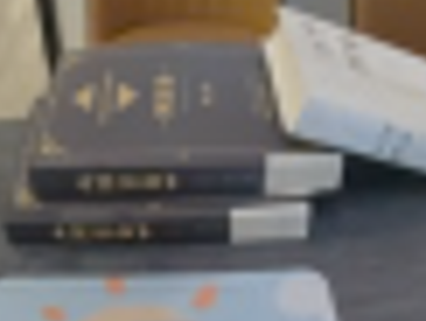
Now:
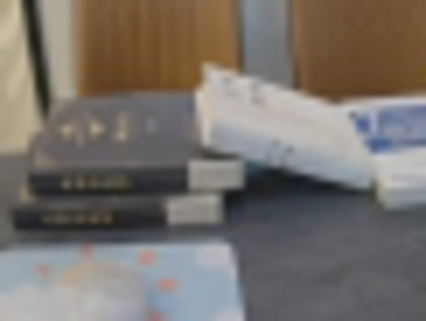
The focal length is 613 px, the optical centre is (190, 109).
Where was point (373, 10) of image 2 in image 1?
out of view
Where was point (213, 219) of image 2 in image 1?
[295, 235]
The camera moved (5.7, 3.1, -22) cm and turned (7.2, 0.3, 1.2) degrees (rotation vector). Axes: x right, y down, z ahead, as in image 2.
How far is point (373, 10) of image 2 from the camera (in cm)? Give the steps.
Match in image 1: out of view, so can't triangulate
Depth by eye ≈ 130.1 cm
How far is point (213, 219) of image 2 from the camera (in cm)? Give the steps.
Match in image 1: (295, 235)
Lens distortion: small
Without the rotation = (295, 235) rotated by (-7.2, -0.3, -1.2) degrees = (299, 315)
Disparity in y = 315 - 219 = 96 px
Pixels from centre = 315 - 109 = 206 px
Depth = (focal length * move down - pixels from centre * move ahead) / disparity = (613 * 3.1 - 206 * (-22)) / 96 = (1900.3 - (-4532)) / 96 = 6432.3 / 96 = 67.0 cm
